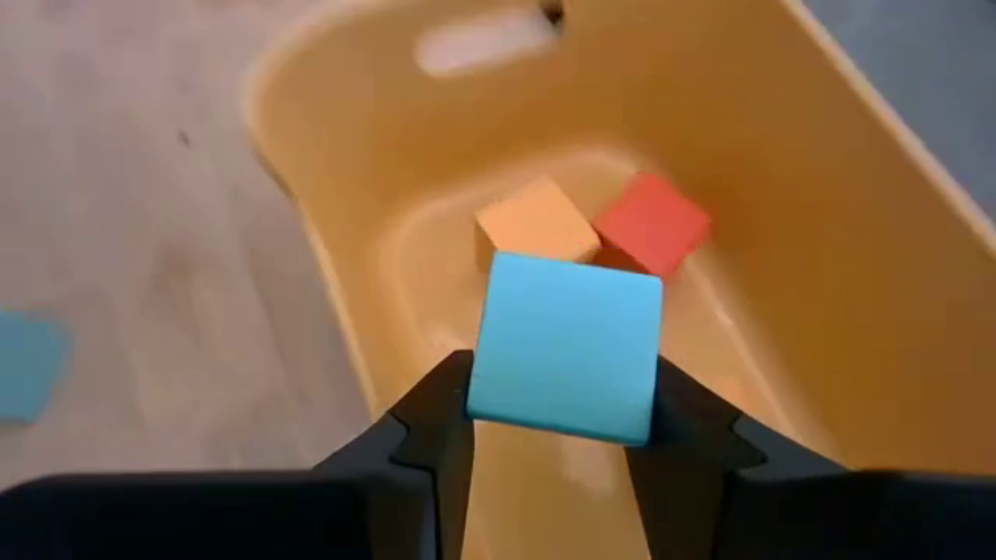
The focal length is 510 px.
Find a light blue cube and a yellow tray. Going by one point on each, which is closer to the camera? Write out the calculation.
Light blue cube: pixel (564, 347), depth ~ 8.3 cm
Yellow tray: pixel (810, 265), depth ~ 15.2 cm
Comparison: 8.3 < 15.2
Closer: light blue cube
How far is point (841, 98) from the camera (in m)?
0.13
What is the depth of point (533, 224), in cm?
15.8
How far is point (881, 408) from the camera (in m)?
0.14
